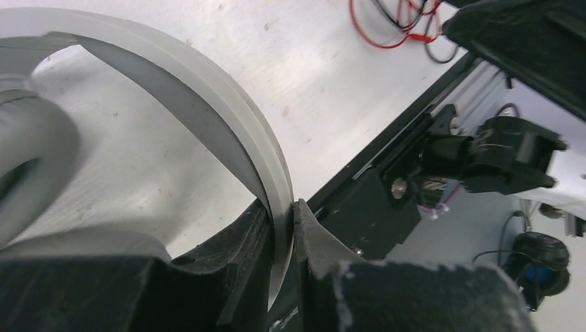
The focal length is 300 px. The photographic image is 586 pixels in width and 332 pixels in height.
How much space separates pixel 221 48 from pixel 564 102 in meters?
0.236

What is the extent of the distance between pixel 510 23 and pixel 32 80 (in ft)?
0.879

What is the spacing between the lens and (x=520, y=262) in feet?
2.196

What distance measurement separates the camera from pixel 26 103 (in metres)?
0.190

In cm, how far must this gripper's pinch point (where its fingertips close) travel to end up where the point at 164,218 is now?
14.6

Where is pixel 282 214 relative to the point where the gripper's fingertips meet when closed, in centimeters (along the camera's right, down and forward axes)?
(0.1, 0.2, -2.5)

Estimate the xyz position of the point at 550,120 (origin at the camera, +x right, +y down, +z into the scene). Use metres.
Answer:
(0.493, -0.093, 0.562)

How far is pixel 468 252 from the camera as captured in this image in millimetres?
584

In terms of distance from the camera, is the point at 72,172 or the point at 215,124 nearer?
the point at 215,124

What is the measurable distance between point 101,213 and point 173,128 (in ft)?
0.277

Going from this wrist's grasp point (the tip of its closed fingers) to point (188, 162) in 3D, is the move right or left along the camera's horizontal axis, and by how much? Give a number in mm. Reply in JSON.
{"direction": "left", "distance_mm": 83}

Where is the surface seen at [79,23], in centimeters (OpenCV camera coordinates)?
(-7.2, -5.0, 10.1)

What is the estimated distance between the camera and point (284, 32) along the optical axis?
0.963ft

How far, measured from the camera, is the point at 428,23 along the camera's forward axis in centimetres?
41.8

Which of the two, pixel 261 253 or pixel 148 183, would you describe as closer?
pixel 261 253

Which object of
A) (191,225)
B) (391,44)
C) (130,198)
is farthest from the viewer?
(391,44)

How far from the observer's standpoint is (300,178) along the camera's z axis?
32.8 centimetres

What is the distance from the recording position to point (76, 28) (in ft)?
0.332

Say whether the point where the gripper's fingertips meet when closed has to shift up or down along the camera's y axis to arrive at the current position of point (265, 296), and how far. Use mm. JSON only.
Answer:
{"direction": "down", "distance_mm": 31}

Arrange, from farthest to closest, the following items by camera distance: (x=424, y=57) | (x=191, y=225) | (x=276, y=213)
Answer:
(x=424, y=57), (x=191, y=225), (x=276, y=213)

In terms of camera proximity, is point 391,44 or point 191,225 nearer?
point 191,225

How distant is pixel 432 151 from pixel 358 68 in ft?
0.534

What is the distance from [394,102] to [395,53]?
0.062m

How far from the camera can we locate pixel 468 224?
22.48 inches

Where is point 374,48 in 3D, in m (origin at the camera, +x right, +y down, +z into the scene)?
(0.103, -0.149, 0.367)

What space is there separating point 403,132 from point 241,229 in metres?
0.375

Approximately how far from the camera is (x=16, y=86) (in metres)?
0.186
